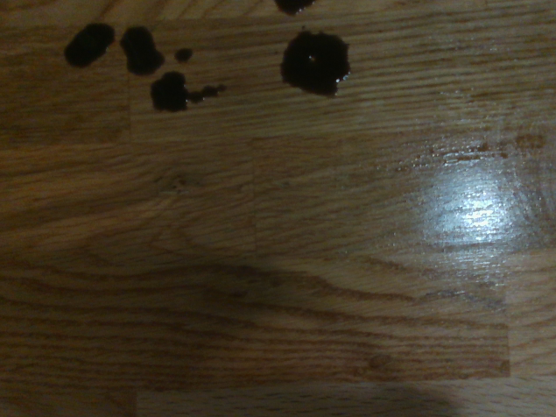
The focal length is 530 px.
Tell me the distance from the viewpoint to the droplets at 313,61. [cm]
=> 22.5 centimeters
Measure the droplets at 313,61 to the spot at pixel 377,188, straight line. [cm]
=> 6.0 centimeters
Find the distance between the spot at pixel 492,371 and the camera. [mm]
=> 218 millimeters
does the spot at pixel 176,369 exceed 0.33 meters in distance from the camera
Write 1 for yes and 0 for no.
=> 0
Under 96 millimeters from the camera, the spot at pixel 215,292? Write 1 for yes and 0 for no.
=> 0
